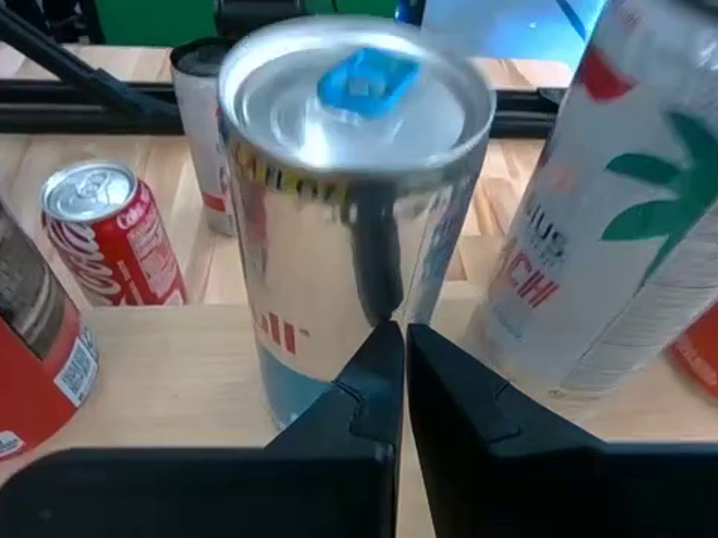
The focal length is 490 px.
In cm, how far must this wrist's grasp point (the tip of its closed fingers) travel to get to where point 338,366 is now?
2.2

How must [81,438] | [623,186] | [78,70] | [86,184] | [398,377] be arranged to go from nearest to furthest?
[398,377], [623,186], [81,438], [86,184], [78,70]

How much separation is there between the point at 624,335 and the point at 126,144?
51.9cm

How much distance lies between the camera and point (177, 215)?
45.2cm

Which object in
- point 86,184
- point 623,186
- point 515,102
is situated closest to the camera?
point 623,186

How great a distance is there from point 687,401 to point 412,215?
7.27 inches

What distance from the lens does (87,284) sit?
0.315m

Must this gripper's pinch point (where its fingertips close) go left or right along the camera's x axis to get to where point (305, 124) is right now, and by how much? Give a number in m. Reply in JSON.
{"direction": "left", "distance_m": 0.021}

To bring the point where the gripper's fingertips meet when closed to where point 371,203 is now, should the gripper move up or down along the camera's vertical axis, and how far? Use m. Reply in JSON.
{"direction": "up", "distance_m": 0.028}

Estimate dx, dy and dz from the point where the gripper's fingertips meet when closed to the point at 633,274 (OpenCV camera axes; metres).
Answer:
(0.051, -0.016, 0.001)

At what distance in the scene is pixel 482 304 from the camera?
0.170 meters

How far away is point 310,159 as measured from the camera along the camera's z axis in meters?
0.079

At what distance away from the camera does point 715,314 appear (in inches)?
7.22

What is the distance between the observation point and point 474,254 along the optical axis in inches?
17.41

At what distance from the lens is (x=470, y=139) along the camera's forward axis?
8.6 cm

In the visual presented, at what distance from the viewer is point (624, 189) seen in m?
0.098

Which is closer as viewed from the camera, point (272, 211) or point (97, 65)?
point (272, 211)

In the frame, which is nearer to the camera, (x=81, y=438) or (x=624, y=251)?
(x=624, y=251)

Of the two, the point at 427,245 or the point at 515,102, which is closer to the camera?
the point at 427,245

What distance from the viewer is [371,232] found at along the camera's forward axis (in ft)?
0.283

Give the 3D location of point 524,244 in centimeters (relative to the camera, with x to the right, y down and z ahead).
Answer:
(4.5, -0.7, 13.2)

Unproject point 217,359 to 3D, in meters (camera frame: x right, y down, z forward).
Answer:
(-0.058, 0.037, 0.201)

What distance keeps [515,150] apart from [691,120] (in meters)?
0.489

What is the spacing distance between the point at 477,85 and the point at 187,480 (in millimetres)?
85

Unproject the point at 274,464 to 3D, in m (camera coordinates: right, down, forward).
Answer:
(-0.006, 0.014, 0.035)

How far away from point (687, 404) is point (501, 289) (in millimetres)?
118

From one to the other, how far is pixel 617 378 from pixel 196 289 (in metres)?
0.333
